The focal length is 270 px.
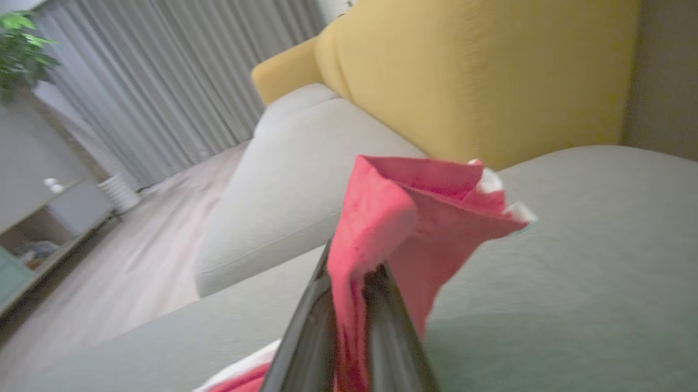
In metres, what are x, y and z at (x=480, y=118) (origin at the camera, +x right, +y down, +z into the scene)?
(0.209, -0.159, 0.429)

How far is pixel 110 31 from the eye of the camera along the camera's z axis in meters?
2.66

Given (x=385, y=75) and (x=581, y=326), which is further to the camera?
(x=385, y=75)

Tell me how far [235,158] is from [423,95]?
2.69m

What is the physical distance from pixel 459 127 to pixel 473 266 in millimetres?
306

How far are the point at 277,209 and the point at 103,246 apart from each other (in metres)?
2.47

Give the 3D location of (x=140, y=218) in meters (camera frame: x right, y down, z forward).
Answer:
(-1.866, 0.004, 2.372)

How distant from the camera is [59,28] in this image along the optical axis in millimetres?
2535

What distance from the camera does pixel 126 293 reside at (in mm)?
1340

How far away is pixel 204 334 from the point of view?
309 mm

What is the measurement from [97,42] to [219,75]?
4.053 feet

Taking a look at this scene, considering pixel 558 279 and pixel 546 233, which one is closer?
pixel 558 279

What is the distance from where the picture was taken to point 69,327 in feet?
4.24

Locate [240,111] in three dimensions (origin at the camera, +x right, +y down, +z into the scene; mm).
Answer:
(-1335, -1304, 3284)

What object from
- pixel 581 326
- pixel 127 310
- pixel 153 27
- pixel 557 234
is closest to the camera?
pixel 581 326

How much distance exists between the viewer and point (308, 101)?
163.9 centimetres

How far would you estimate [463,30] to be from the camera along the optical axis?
370 mm

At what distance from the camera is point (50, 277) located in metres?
2.09

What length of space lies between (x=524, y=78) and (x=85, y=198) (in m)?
3.15

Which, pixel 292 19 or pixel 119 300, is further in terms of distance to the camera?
pixel 292 19

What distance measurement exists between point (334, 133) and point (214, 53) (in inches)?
118.54

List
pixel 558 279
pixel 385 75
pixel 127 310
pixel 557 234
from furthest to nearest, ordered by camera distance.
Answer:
1. pixel 127 310
2. pixel 385 75
3. pixel 557 234
4. pixel 558 279

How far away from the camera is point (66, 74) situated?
8.975ft
